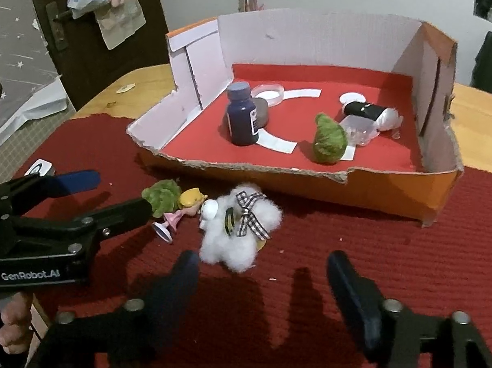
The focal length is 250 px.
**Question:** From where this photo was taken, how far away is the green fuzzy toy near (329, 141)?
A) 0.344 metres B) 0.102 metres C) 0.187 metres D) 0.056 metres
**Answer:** C

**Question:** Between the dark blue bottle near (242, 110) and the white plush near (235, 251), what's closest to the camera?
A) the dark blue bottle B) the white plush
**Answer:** B

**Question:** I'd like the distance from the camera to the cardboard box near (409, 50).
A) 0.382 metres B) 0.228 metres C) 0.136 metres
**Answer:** B

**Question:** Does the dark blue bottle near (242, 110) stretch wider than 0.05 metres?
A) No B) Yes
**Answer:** A

